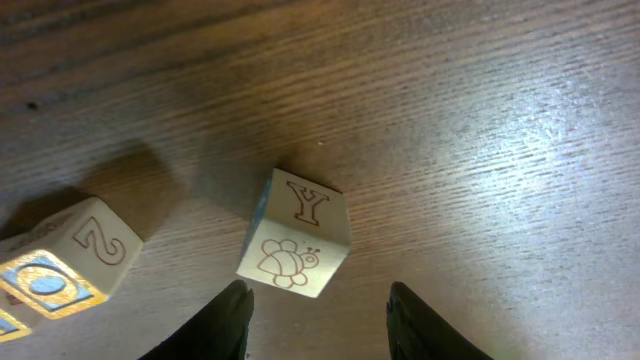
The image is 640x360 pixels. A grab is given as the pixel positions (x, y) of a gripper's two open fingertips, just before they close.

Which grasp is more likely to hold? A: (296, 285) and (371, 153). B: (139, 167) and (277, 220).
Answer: A

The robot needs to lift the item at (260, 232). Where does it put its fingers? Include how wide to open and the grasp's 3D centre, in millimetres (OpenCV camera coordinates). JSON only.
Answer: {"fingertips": [[230, 192], [356, 239]], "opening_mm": 54, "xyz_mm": [-8, 15, 129]}

